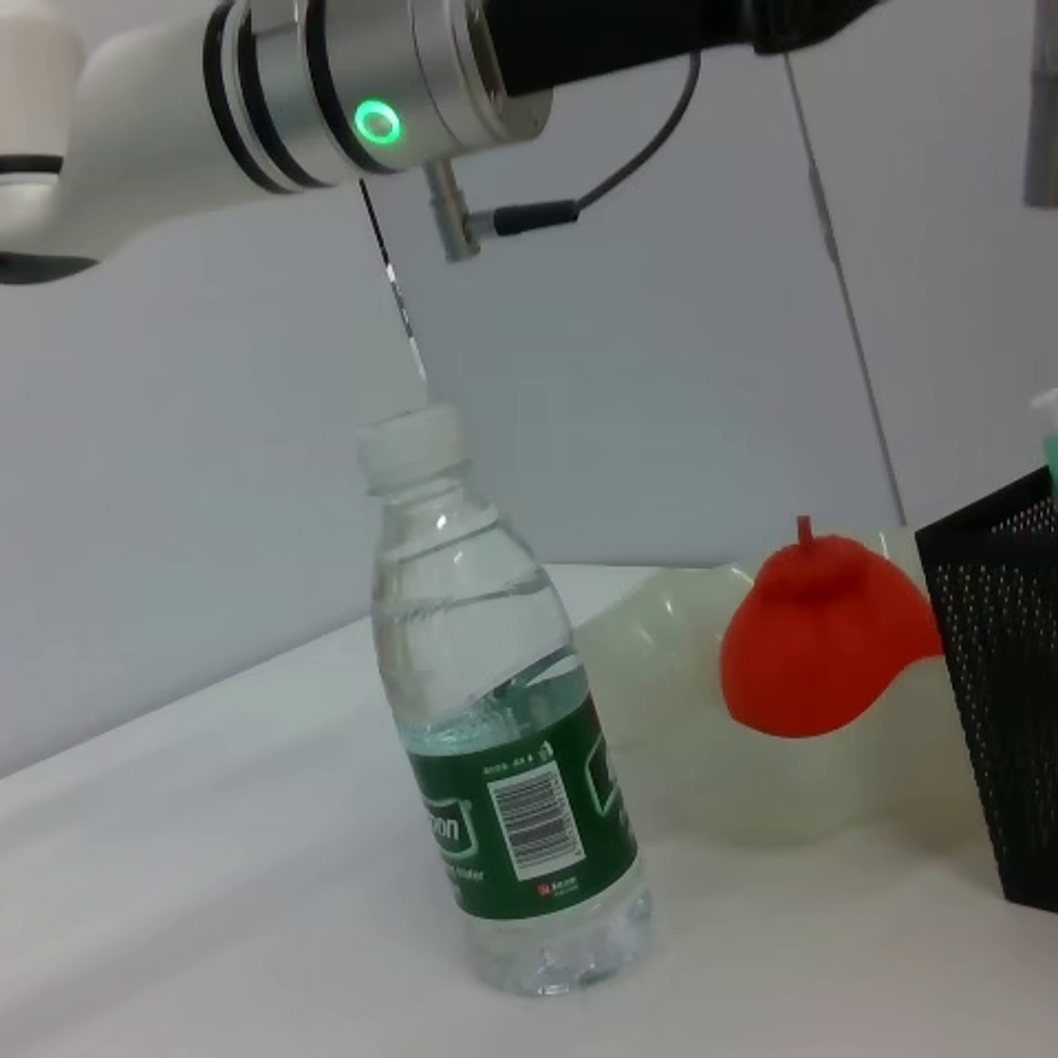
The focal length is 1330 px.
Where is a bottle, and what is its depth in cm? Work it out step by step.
Pixel: (483, 673)
Edges: (402, 418), (581, 986)
Size in pixels = √((581 - 402)² + (986 - 418)²) = 596 px
True size ≈ 17.5 cm
Depth = focal length · true size / size in pixels = 1330 · 17.5 / 596 = 39.1 cm
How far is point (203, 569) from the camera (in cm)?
92.5
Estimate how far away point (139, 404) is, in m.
0.90
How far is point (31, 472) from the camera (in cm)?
87.0
